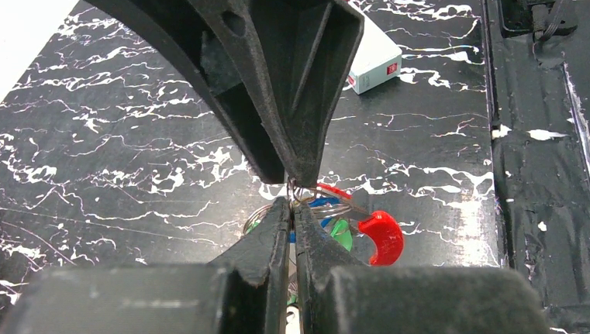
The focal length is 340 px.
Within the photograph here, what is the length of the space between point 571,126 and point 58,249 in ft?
1.742

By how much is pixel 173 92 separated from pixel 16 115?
0.885 ft

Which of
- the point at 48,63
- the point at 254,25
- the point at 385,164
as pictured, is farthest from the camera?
the point at 48,63

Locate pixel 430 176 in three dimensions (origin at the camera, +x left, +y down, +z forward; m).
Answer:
(-0.125, 0.008, 0.307)

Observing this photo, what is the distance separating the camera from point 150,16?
4.89 inches

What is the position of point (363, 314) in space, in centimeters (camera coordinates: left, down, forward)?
(-0.6, 1.3, 3.0)

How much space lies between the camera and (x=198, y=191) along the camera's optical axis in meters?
0.359

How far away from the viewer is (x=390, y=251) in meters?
0.190

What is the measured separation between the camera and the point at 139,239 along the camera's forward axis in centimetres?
34.7

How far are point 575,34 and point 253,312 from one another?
452mm

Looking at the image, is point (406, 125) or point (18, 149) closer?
point (406, 125)

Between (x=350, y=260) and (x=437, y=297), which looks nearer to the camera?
(x=437, y=297)

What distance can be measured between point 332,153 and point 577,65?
25.8 centimetres

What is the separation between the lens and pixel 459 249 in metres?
0.271

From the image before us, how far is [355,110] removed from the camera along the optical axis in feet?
1.192

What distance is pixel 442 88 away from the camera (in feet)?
1.152

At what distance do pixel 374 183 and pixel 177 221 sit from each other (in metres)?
0.203

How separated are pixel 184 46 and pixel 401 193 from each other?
23.4 cm

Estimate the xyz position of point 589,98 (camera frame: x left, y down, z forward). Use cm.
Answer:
(-27.4, -6.3, 30.6)

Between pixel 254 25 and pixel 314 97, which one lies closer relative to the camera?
pixel 254 25

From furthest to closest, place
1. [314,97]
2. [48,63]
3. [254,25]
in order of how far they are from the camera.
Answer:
[48,63] → [314,97] → [254,25]

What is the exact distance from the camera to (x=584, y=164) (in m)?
0.280

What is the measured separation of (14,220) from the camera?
401 millimetres
